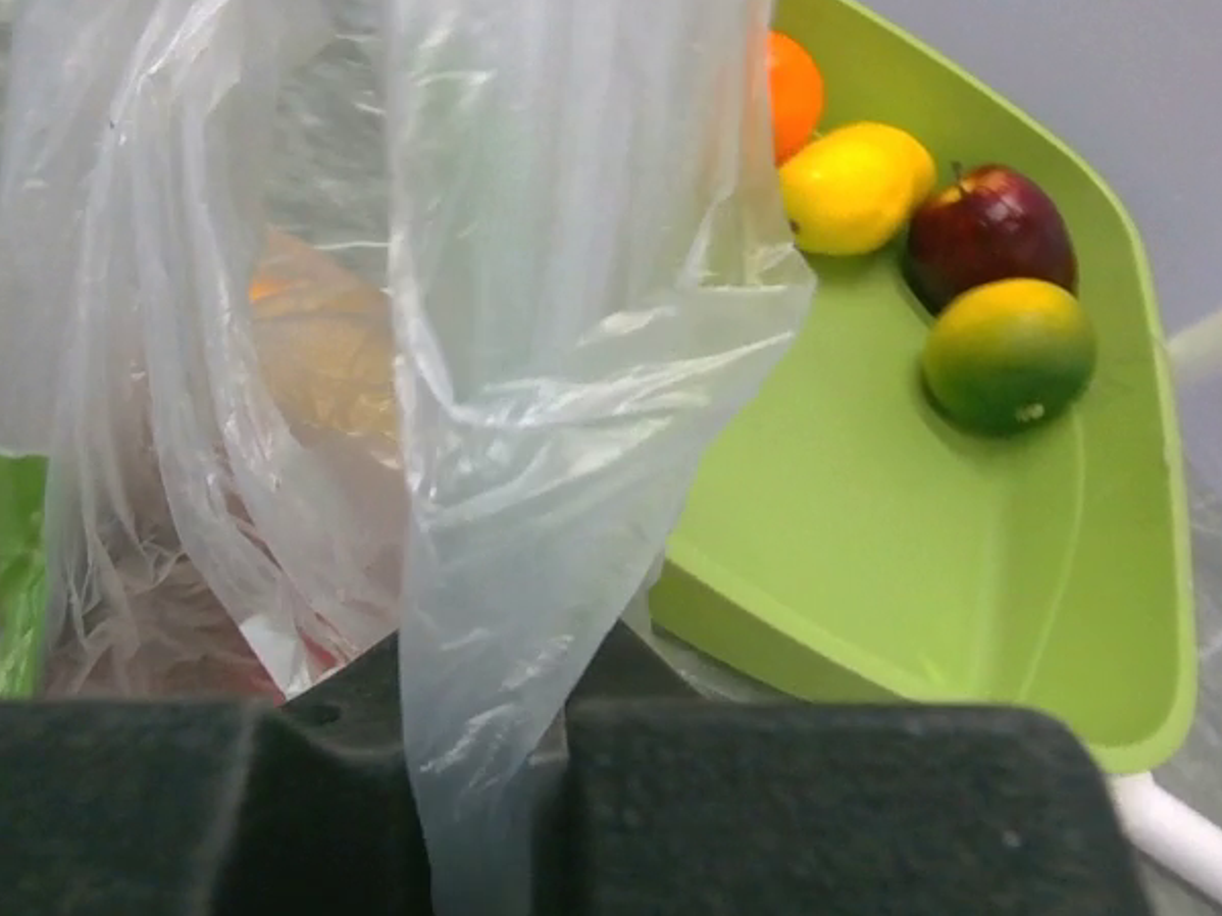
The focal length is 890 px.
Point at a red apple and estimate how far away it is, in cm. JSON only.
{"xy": [986, 237], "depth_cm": 44.1}
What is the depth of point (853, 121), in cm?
48.5
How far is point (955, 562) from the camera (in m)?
0.40
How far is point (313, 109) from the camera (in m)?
0.38
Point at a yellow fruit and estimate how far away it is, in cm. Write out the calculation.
Pixel: (1010, 349)
Edges: (1009, 280), (1009, 431)
Apparent size = 431 − 280 = 151 px
Real size ≈ 7.3 cm
Distance from the camera = focal length × real size ÷ apparent size = 890 × 7.3 ÷ 151 = 43.0 cm
